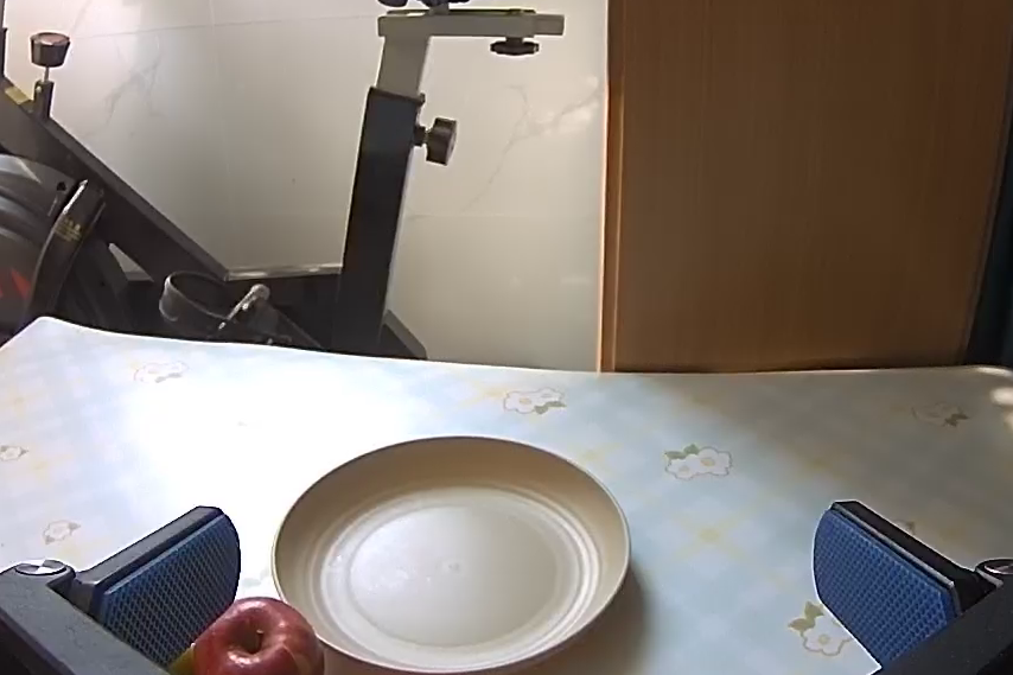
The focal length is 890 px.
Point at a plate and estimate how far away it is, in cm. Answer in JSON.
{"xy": [432, 553], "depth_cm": 49.1}
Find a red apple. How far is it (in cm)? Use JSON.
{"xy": [260, 655], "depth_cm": 35.7}
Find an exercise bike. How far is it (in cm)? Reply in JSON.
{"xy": [30, 227], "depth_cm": 104.7}
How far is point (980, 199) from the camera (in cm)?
63.0
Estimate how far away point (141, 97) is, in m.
1.277
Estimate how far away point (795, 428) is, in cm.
60.1
